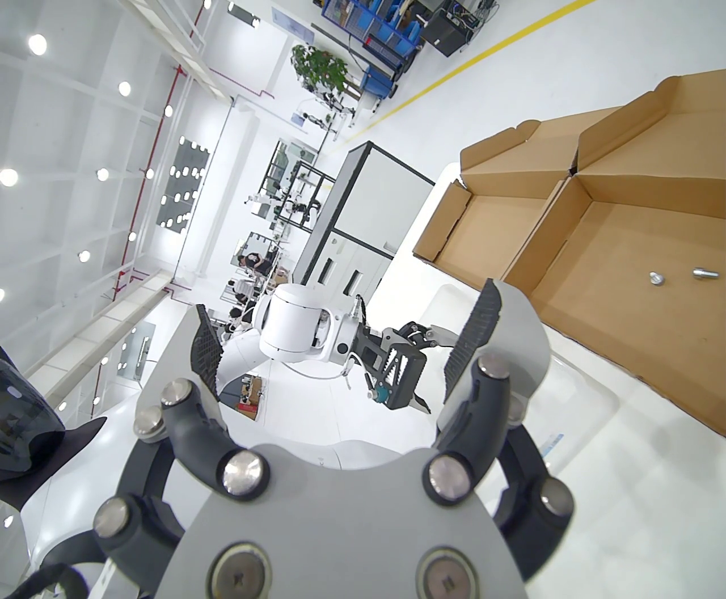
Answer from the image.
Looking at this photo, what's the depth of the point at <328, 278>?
1.163 m

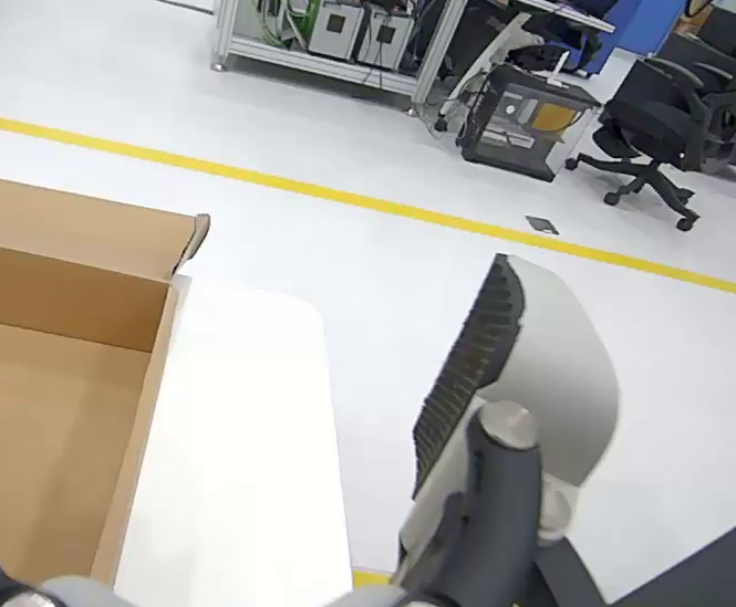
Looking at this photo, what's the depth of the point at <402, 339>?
1.683 m

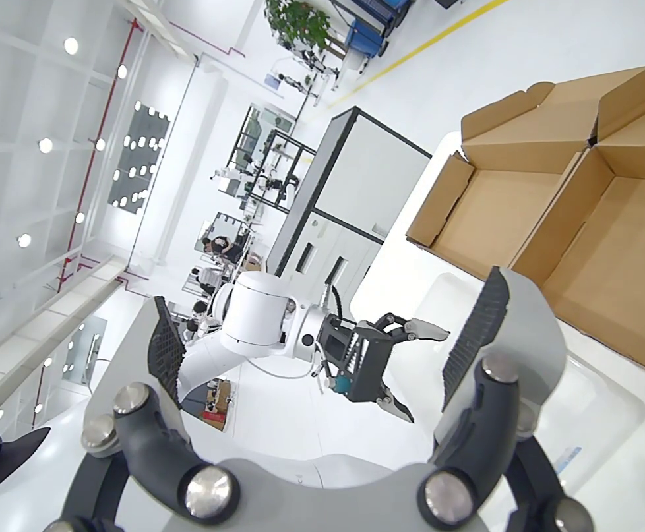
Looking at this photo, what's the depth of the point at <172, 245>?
5.899 m

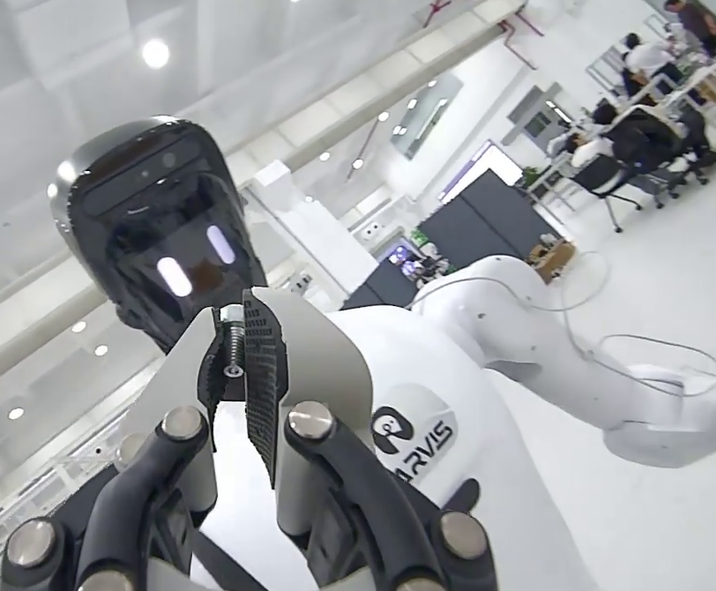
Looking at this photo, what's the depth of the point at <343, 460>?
0.078 m

